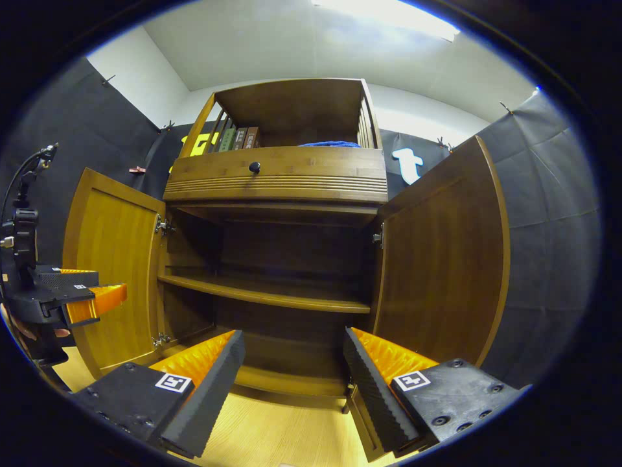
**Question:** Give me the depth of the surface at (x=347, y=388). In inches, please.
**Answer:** ~16.4 inches

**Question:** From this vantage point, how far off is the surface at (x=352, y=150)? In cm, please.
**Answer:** ~44.7 centimeters

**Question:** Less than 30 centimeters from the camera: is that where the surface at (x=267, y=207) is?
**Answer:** No

